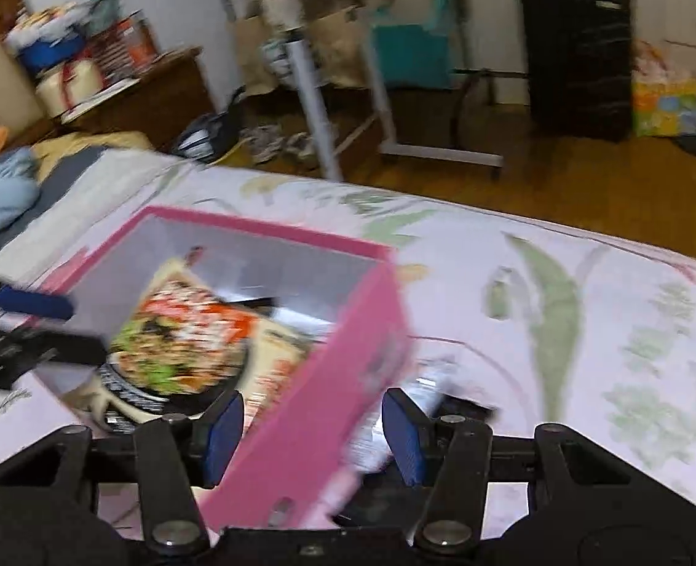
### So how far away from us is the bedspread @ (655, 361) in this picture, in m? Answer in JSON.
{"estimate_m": 0.302}

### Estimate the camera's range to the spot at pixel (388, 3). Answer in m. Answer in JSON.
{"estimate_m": 1.494}

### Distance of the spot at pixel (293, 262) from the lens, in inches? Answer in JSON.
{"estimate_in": 14.8}

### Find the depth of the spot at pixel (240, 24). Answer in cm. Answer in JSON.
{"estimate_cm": 159.5}

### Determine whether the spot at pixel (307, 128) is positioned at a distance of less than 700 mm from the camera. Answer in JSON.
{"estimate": false}

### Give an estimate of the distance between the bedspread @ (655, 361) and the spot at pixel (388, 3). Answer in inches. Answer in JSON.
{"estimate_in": 64.0}

